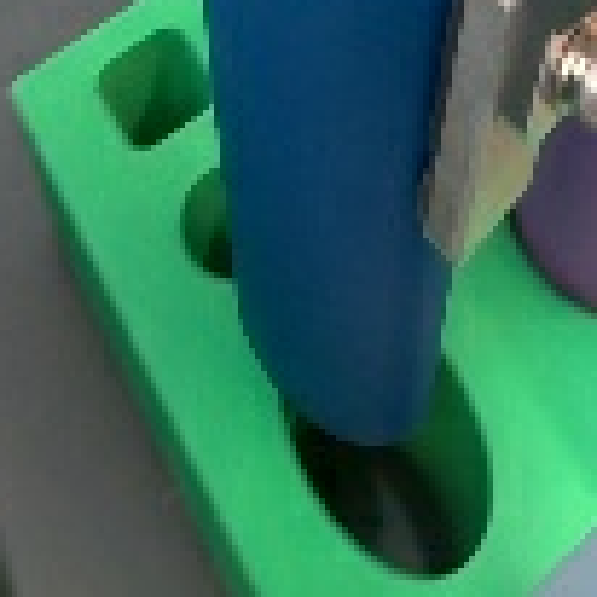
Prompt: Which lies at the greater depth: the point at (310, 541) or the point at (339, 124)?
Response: point at (310, 541)

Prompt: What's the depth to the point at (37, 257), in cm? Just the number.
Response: 27.6

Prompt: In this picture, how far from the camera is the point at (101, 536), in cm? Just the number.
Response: 24.0

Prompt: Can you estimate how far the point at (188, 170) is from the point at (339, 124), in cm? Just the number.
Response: 9.9

